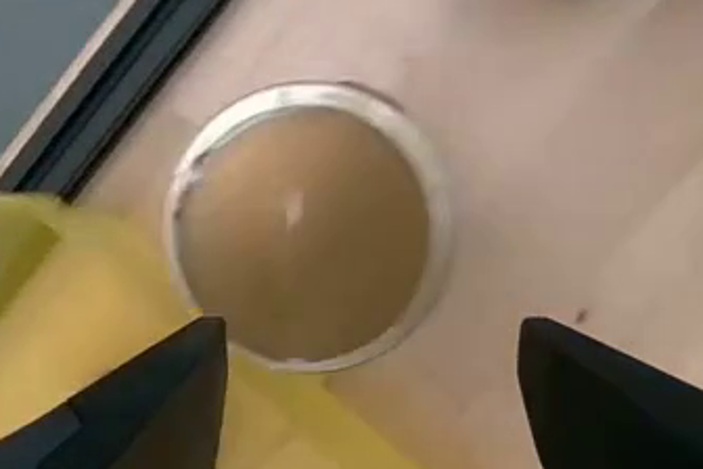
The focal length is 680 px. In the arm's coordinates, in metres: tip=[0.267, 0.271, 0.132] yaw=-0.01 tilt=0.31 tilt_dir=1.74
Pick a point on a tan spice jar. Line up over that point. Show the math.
Tan spice jar: pixel (304, 222)
Where the gripper would land: (367, 329)
Error right in the image ≈ -0.013 m
Error up in the image ≈ 0.021 m
Image right, in the arm's axes = (cos(yaw), sin(yaw)) = (cos(-0.01), sin(-0.01)) = (1.000, -0.010)
Image up, in the arm's axes = (-sin(yaw), cos(yaw)) = (0.010, 1.000)
Move = error right × image right + error up × image up = -0.013 × (1.000, -0.010) + 0.021 × (0.010, 1.000) = (-0.013, 0.021) m
Target = tip + move = (0.267, 0.271) + (-0.013, 0.021) = (0.254, 0.292) m
Length of the move = √((-0.013)² + 0.021²) = 0.025 m
Lined up before moving (within 0.02 m)? 0.025 ≥ 0.02, so no
